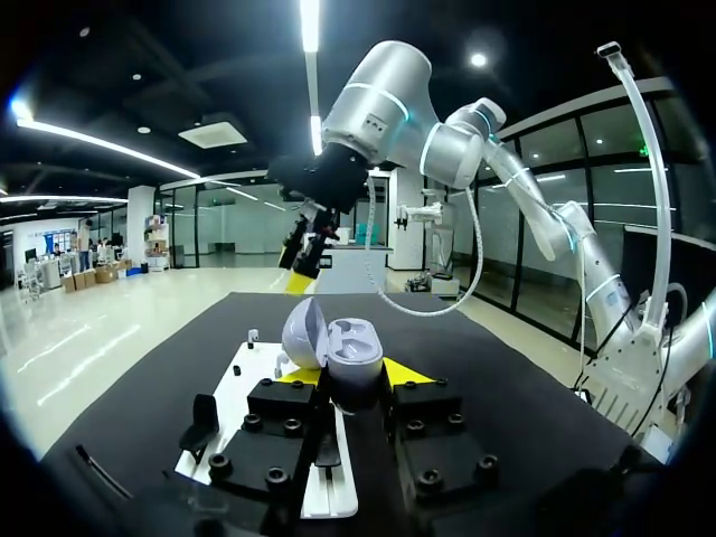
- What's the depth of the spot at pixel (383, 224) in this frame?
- It's roughly 16.0 feet from the lens.
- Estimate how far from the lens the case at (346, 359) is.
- 0.3 feet, roughly.
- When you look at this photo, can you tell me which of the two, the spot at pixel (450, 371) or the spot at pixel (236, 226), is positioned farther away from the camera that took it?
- I think the spot at pixel (236, 226).
